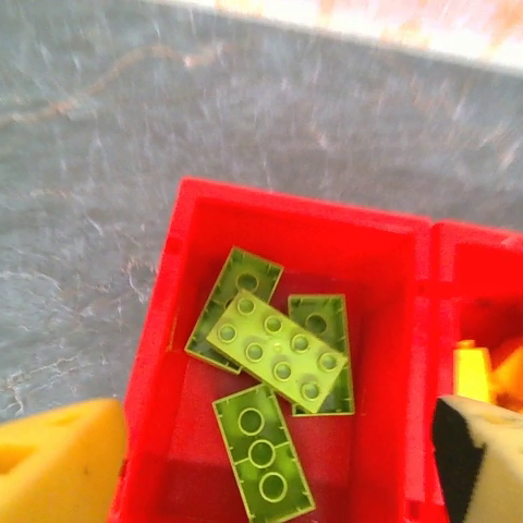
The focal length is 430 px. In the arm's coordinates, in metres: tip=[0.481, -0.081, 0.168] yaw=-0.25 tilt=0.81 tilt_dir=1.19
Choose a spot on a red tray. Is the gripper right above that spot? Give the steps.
Red tray: at (425, 286)
Where the gripper would land: (243, 418)
Gap right in the image ≈ 0.078 m
Gap up in the image ≈ 0.056 m
Image right, in the arm's axes = (cos(yaw), sin(yaw)) = (cos(-0.25), sin(-0.25)) = (0.969, -0.247)
Image up, in the arm's axes = (-sin(yaw), cos(yaw)) = (0.247, 0.969)
Move = gap right × image right + gap up × image up = 0.078 × (0.969, -0.247) + 0.056 × (0.247, 0.969) = (0.089, 0.035) m
New position = tip + move = (0.481, -0.081) + (0.089, 0.035) = (0.570, -0.046) m
Length of the move = √(0.089² + 0.035²) = 0.096 m
Lined up (within 0.02 m)? 0.096 ≥ 0.02, so no
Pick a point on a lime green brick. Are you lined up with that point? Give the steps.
Lime green brick: at (276, 493)
Where the gripper would land: (243, 418)
Gap right in the image ≈ 0.016 m
Gap up in the image ≈ -0.034 m
Image right, in the arm's axes = (cos(yaw), sin(yaw)) = (cos(-0.25), sin(-0.25)) = (0.969, -0.247)
Image up, in the arm's axes = (-sin(yaw), cos(yaw)) = (0.247, 0.969)
Move = gap right × image right + gap up × image up = 0.016 × (0.969, -0.247) + (-0.034) × (0.247, 0.969) = (0.007, -0.037) m
New position = tip + move = (0.481, -0.081) + (0.007, -0.037) = (0.488, -0.118) m
Length of the move = √(0.007² + (-0.037)²) = 0.038 m
Lined up (within 0.02 m)? 0.038 ≥ 0.02, so no
